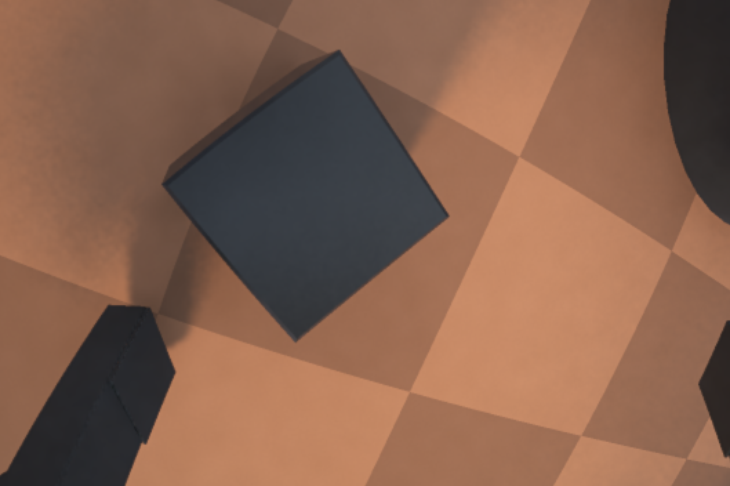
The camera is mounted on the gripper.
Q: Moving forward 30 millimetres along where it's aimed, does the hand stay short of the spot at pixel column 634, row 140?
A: yes
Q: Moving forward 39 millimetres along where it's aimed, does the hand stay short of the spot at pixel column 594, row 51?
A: yes
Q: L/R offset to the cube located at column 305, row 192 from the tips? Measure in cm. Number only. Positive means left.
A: +1.8
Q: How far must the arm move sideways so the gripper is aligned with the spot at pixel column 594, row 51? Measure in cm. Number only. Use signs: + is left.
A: -3.4
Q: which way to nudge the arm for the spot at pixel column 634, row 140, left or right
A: right
